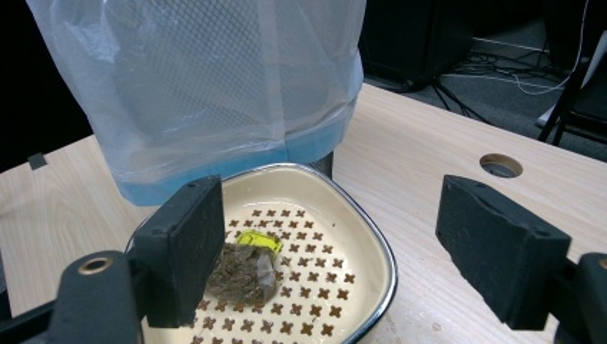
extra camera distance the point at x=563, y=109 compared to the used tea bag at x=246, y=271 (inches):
28
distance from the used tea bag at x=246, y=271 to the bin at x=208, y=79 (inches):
5
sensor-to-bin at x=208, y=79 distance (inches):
8
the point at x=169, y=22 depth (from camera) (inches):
7
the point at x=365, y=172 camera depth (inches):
16
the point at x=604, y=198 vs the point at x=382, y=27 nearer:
point at x=604, y=198
